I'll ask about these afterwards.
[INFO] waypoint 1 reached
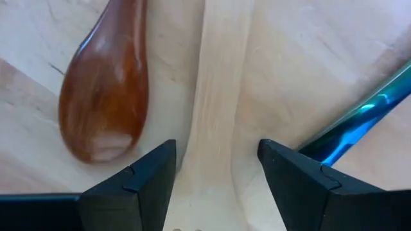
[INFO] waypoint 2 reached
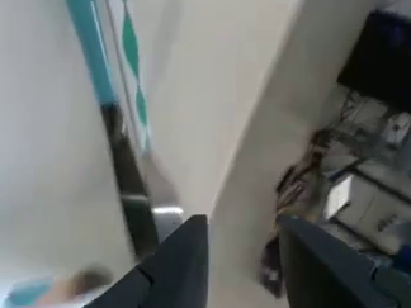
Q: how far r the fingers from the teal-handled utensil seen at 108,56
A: 4 inches
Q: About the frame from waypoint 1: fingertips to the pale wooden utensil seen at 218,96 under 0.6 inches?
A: no
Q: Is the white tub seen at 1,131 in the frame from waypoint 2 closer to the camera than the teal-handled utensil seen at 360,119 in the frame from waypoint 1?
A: no
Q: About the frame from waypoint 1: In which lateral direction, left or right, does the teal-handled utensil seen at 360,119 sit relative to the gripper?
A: right
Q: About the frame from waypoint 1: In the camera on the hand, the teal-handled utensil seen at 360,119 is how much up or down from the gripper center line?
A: up: 1 inch
